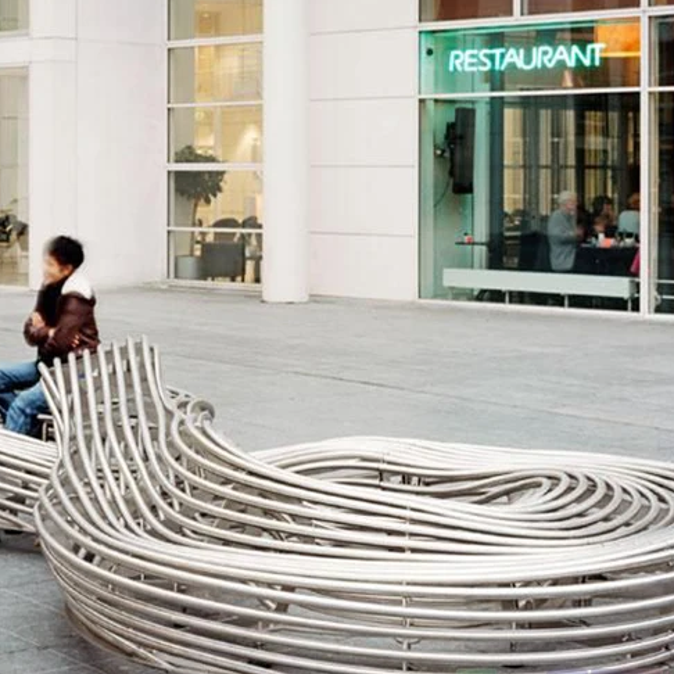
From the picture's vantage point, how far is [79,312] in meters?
9.80

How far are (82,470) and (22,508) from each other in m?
1.16

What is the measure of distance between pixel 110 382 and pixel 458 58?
16086 mm

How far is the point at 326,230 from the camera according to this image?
2496 centimetres

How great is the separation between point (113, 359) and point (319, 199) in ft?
55.7

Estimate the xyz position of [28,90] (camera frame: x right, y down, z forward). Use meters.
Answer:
(-4.38, -3.49, 26.27)

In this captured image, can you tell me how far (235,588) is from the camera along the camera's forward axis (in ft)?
19.0

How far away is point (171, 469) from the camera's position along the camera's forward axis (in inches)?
280

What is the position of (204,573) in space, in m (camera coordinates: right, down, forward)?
(-0.43, 0.76, 5.93)

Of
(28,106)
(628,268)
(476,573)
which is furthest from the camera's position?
(28,106)

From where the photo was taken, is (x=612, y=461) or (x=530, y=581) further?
(x=612, y=461)

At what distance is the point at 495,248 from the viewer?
23313mm

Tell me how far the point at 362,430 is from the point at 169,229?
15457 mm

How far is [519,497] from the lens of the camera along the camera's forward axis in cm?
808

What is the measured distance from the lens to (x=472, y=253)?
2355 cm

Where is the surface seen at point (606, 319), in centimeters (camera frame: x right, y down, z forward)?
(315, -20, 2164)

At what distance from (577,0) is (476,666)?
57.1ft

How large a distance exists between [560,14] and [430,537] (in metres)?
16.7

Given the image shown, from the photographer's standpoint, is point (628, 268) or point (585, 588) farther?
point (628, 268)

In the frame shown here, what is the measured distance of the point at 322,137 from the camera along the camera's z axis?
2492cm

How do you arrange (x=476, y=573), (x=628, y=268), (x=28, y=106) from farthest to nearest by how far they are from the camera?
1. (x=28, y=106)
2. (x=628, y=268)
3. (x=476, y=573)

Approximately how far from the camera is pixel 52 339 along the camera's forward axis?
9.76 metres

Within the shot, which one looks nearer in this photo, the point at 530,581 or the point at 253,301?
the point at 530,581
